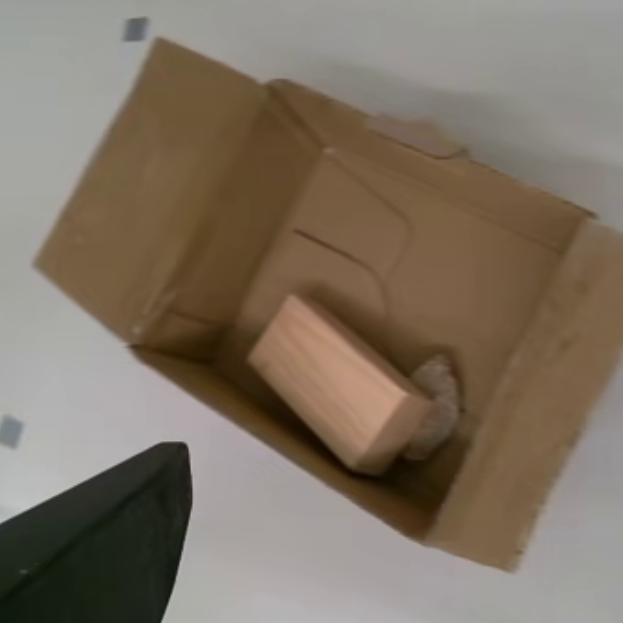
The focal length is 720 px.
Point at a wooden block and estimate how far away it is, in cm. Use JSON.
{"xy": [354, 398], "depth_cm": 44.7}
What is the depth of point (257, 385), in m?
0.54
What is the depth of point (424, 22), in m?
0.55
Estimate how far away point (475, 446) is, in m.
0.37
